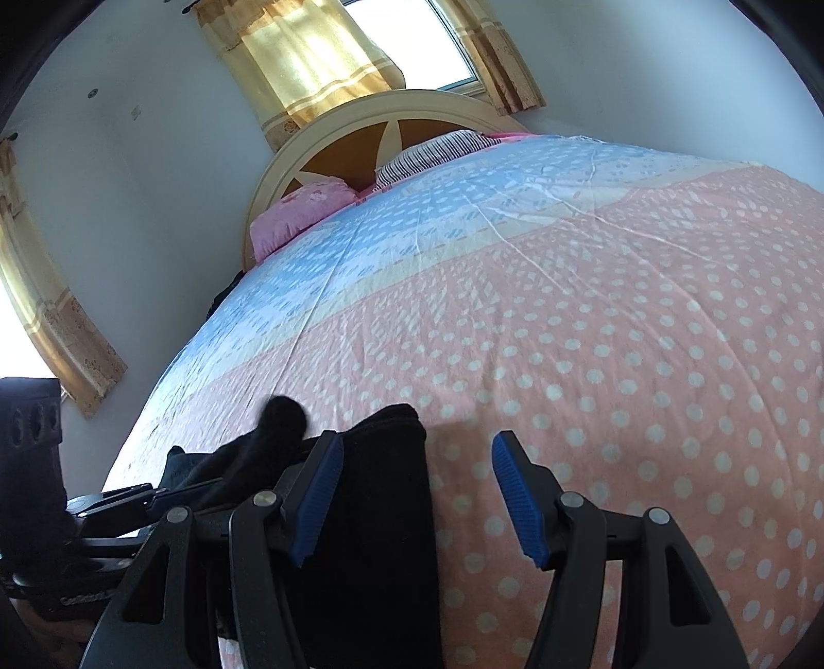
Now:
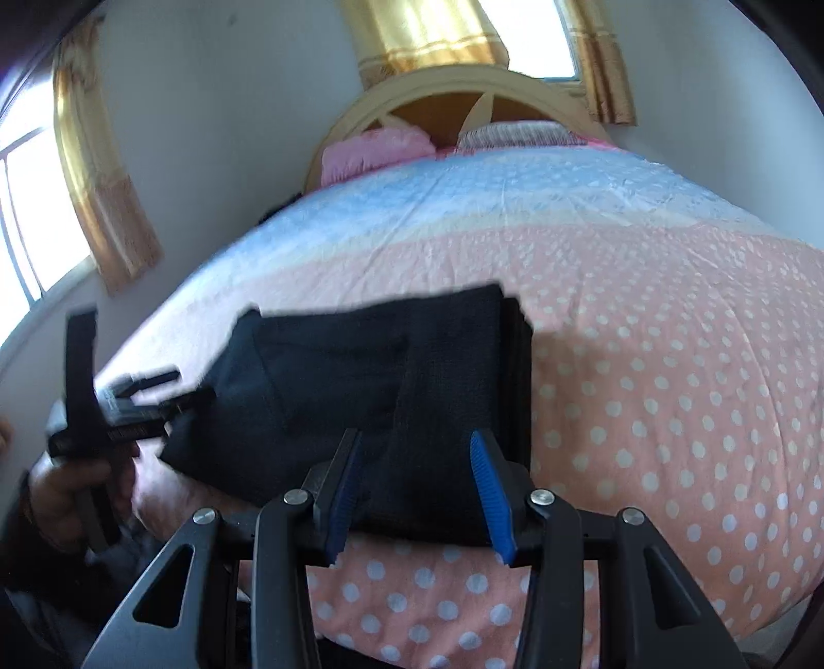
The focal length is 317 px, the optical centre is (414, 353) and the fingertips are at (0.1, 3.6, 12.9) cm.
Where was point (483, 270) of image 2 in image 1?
[392, 341]
